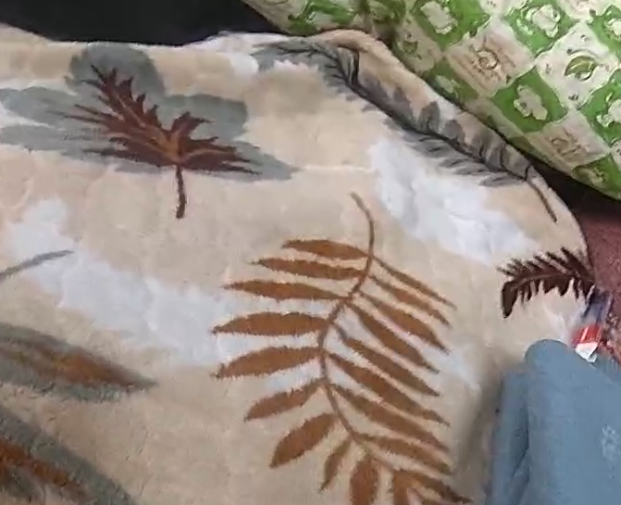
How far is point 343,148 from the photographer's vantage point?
356 mm

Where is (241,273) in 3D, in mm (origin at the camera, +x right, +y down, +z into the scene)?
(-30, 9, 247)

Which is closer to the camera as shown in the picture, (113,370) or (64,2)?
(113,370)

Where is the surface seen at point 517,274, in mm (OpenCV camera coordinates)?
(135, 11, 359)

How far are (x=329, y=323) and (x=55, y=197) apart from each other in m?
0.133

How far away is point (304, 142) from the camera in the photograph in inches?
13.66

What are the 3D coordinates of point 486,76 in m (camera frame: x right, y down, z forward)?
(0.110, -0.122, 0.355)

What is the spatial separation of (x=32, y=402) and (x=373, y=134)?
280 mm

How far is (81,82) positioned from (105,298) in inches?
6.29

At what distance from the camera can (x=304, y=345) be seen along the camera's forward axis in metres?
0.233

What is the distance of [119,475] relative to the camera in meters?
0.157

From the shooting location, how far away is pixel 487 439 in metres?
0.248

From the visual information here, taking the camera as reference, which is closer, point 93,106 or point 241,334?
point 241,334

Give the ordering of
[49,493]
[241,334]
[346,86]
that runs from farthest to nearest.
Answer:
1. [346,86]
2. [241,334]
3. [49,493]

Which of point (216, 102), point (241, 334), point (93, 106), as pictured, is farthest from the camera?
point (216, 102)

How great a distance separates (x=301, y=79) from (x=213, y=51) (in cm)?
6.1

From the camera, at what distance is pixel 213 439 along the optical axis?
182 millimetres

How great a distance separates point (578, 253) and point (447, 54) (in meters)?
0.180

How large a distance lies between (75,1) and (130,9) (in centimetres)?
3.6

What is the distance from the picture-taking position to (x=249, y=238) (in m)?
0.265

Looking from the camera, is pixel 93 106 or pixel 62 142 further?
pixel 93 106

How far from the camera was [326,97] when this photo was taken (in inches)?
15.00

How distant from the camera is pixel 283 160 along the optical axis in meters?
0.324
